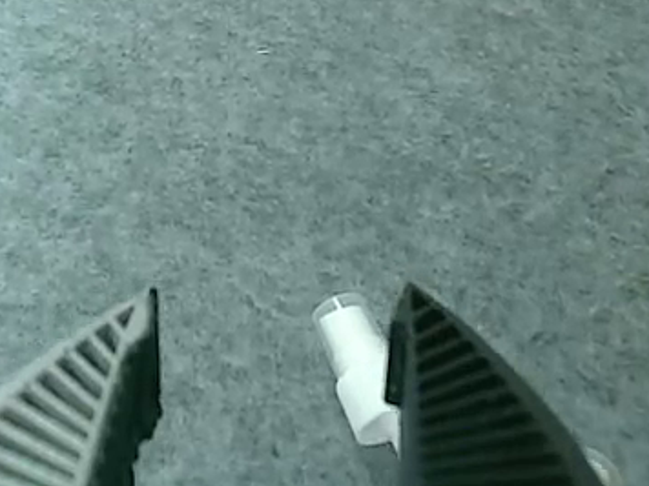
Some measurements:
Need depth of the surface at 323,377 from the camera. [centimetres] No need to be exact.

Depth: 24 cm.

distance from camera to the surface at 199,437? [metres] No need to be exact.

The surface at 199,437 sits about 0.22 m away.

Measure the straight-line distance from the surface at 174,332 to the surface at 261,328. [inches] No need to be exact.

Close to 1 in.

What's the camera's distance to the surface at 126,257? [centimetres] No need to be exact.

24 cm from the camera.

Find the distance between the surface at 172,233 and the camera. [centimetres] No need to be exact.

25 cm, roughly.

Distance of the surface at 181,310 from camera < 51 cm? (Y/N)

Y

